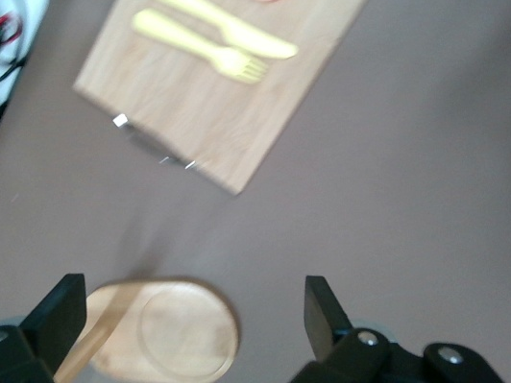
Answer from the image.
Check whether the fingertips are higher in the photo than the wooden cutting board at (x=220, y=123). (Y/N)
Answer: N
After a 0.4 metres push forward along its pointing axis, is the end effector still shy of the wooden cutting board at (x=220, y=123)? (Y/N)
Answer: N
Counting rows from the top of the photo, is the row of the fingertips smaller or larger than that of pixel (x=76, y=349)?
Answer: smaller
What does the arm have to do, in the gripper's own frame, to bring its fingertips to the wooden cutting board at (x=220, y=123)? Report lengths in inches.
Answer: right 0.5, then up 3.0, then forward 10.3
